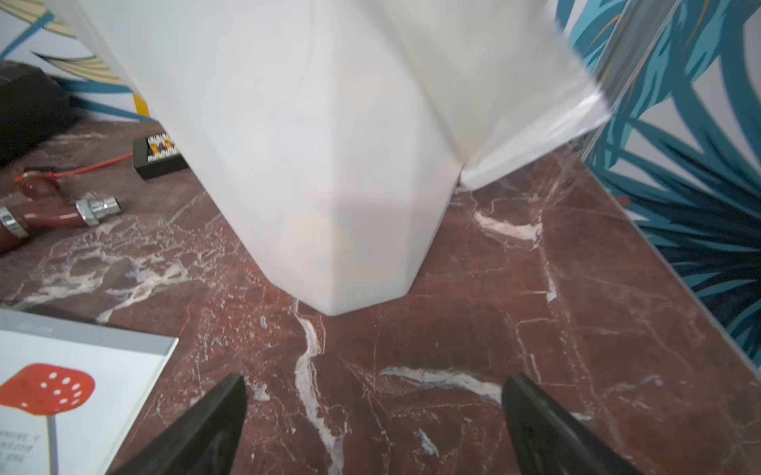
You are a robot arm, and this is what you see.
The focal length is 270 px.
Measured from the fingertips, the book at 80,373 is 22 cm away.
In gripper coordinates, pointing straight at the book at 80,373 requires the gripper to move down.
